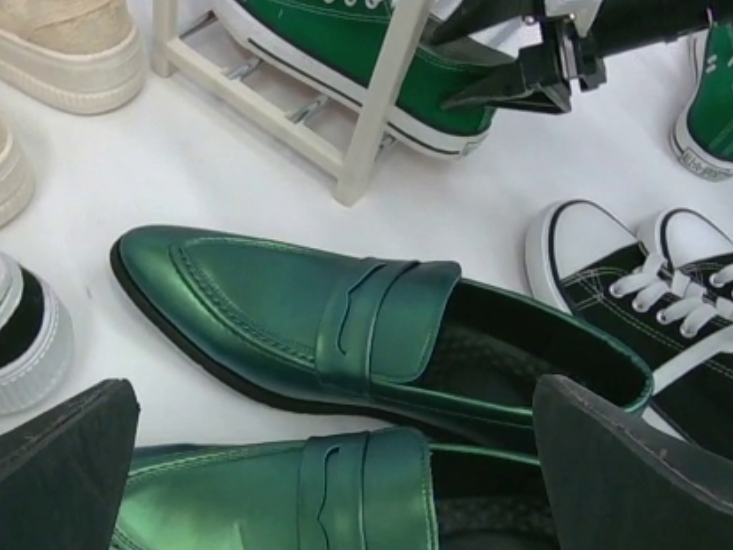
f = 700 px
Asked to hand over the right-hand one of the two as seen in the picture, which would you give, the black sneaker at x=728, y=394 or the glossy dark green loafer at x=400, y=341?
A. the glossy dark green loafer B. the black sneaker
B
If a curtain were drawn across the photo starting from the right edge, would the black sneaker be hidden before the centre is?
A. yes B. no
A
